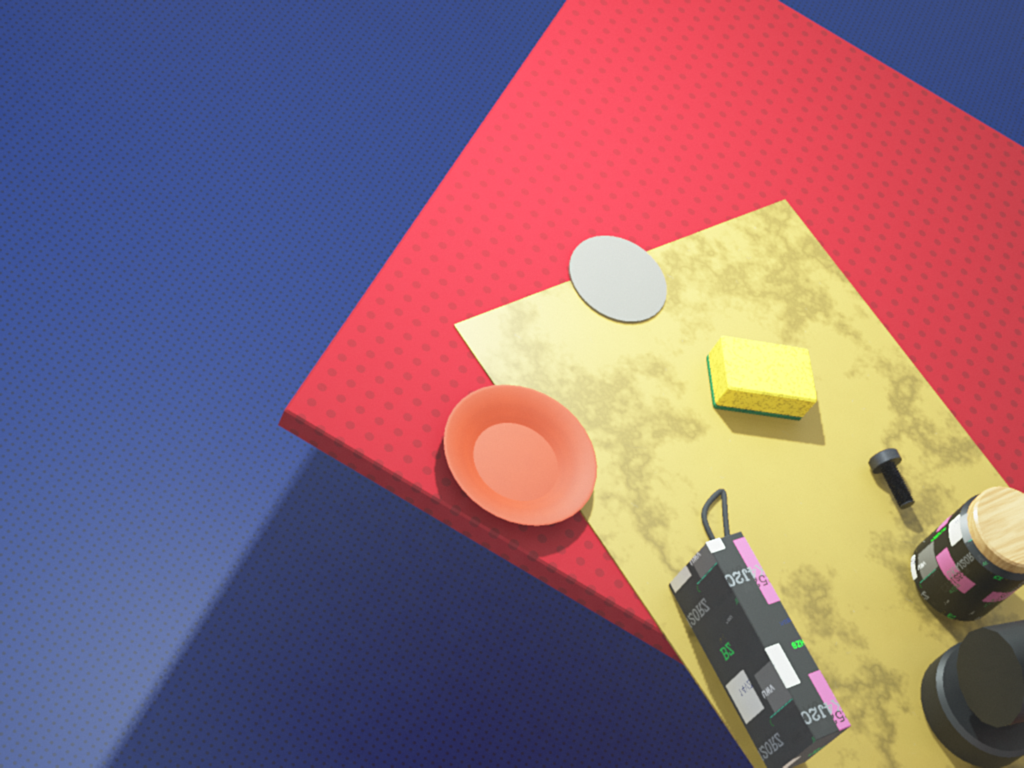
### Camera-to-box near (757, 653) range? Round it. Don't use digits.
One hundred forty-three centimetres.

### What's the camera depth reading for the plate near (520, 454)? Round it. Don't use digits.
One hundred fifty-four centimetres.

### Measure how far the bolt near (892, 475) and the box near (757, 653) are from each other. Round it. Don't use digits.
Thirty centimetres.

### What's the distance to the point at (572, 483) from the camera position? Round it. Don't use digits.
One hundred fifty-three centimetres.

### What's the as-the-crow-flies distance from the coaster near (617, 279) to the plate near (520, 454)? Round it. Don't use digits.
Twenty-four centimetres.

### Give me the direct distance from the point at (103, 132) to the point at (731, 763). Round it. Don't use digits.
One hundred seventeen centimetres.

### is the point at (731, 763) more distant from the lens than the bolt near (892, 475)
(Y/N)
Y.

### Depth to the coaster near (617, 279), please. Round it. Don't use digits.
One hundred sixty-nine centimetres.

